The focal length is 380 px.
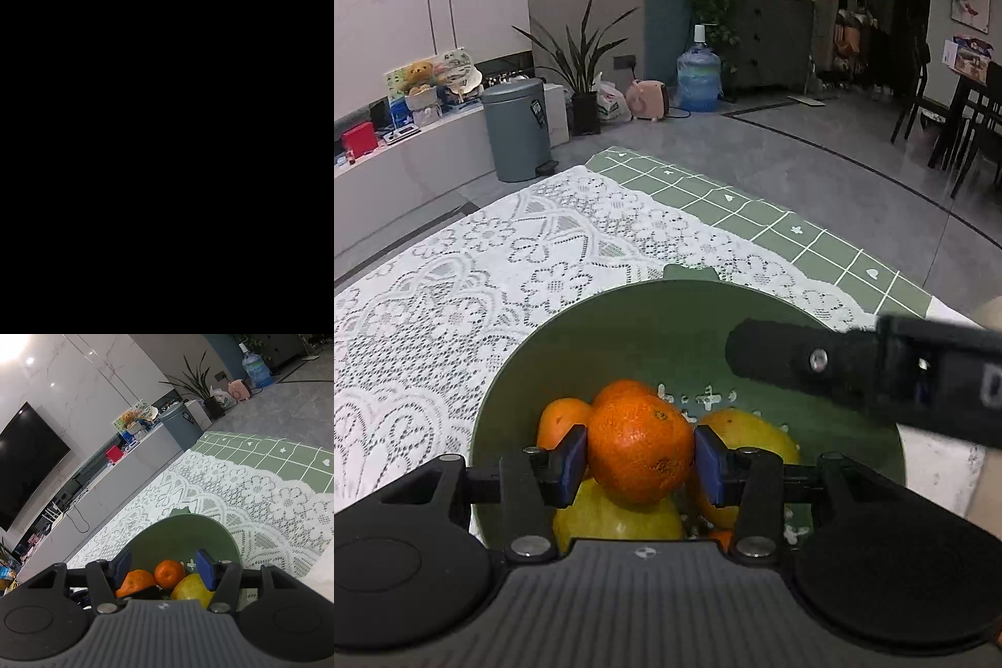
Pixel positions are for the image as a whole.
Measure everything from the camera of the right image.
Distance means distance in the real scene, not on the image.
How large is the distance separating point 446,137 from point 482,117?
0.168m

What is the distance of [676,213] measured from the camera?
421 mm

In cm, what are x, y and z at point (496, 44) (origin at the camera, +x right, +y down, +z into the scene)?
(-77.1, -136.6, 127.4)

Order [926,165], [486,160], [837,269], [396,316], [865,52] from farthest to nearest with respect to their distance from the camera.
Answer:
1. [865,52]
2. [926,165]
3. [486,160]
4. [837,269]
5. [396,316]

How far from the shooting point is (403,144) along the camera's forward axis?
1.071 metres

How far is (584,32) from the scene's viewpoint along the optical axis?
1.325 meters

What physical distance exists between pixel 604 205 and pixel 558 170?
3.930 ft

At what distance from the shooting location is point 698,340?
9.30 inches

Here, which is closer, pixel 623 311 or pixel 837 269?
pixel 623 311

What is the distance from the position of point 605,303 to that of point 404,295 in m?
0.263

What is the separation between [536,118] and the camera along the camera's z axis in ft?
4.056

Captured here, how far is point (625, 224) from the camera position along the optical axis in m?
0.406

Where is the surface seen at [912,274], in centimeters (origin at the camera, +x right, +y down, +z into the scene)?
(82.0, -20.1, 108.7)

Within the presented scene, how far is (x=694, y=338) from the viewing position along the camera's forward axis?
0.771 feet

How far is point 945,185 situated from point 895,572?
2.552m

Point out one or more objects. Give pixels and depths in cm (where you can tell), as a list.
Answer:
- plant (582,67): 150.3 cm
- grey bin (518,128): 122.2 cm
- yellow-green fruit (618,519): 13.9 cm
- green colander bowl (623,329): 22.0 cm
- orange mandarin (641,448): 12.7 cm
- yellow mango (751,438)

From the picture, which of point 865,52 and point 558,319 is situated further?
point 865,52

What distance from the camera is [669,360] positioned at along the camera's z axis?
9.56 inches
